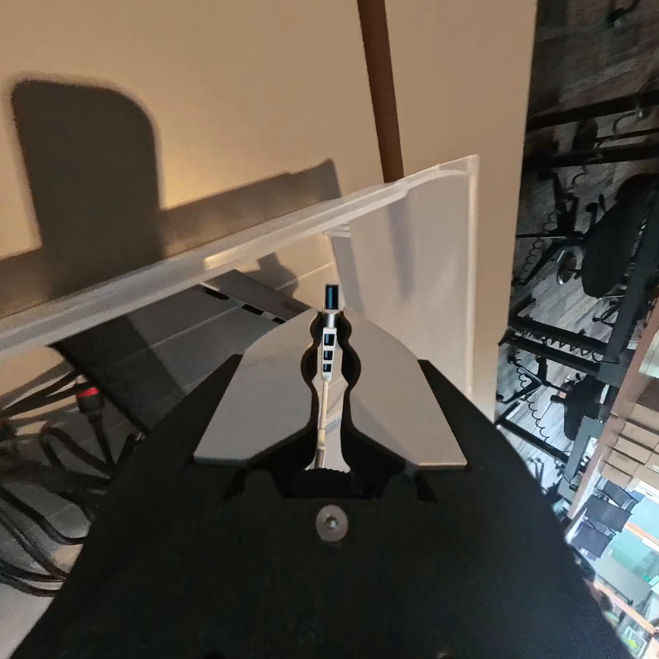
The picture puts the spot at pixel (x=640, y=617) at a depth of 150.6 inches.
From the lens, the spot at pixel (x=111, y=449) is about 6.5 inches away.
When the spot at pixel (x=441, y=295) and the spot at pixel (x=326, y=618) are compared by camera distance, the farther is the spot at pixel (x=441, y=295).
When the spot at pixel (x=503, y=323) and the spot at pixel (x=349, y=165) are compared by camera distance, the farther is the spot at pixel (x=503, y=323).
The estimated depth of the spot at pixel (x=55, y=153) from the camera is 4.5 inches.
The distance from the spot at pixel (x=640, y=617) to the spot at pixel (x=326, y=618) is 274.2 inches.
The segment joining the spot at pixel (x=55, y=153) and the spot at pixel (x=503, y=323) has a length of 17.5 inches.
